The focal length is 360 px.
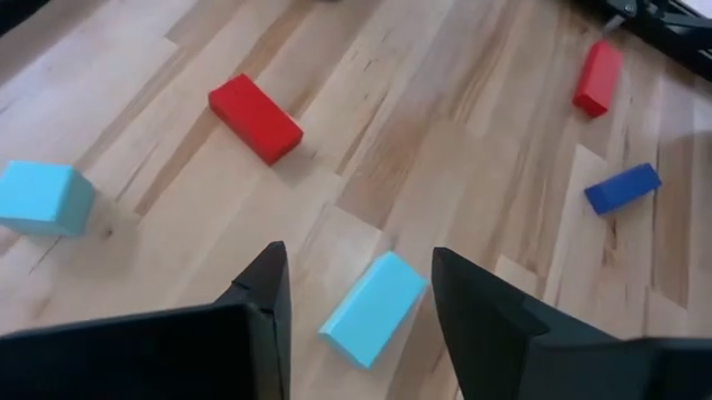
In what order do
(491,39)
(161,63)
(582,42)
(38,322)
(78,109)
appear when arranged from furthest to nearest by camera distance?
(582,42) → (491,39) → (161,63) → (78,109) → (38,322)

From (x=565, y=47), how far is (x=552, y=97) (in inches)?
3.03

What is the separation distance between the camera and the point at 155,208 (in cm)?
21.3

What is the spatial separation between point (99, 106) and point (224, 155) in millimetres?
81

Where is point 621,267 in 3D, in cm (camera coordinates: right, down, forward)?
(21.6, 5.2, 29.3)

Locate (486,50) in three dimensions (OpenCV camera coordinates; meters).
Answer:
(0.121, -0.145, 0.339)

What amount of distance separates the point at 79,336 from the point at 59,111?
24.5cm

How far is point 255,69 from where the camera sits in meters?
0.264

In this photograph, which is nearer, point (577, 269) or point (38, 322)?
point (38, 322)

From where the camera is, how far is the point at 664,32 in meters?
0.402

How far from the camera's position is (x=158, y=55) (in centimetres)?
24.7

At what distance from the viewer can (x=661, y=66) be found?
408 millimetres

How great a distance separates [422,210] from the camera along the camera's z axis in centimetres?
26.2

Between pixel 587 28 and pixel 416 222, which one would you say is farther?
pixel 587 28

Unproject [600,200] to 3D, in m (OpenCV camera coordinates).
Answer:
(0.204, -0.002, 0.301)

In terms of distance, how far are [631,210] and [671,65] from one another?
0.746 feet

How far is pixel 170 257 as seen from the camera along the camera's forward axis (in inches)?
8.14

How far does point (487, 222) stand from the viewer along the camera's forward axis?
0.273 metres

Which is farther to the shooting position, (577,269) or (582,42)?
(582,42)

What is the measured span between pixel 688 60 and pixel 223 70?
1.673 feet

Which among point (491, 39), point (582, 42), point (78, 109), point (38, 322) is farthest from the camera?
point (582, 42)

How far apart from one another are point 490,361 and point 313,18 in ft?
0.973

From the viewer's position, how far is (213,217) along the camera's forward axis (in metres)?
0.220
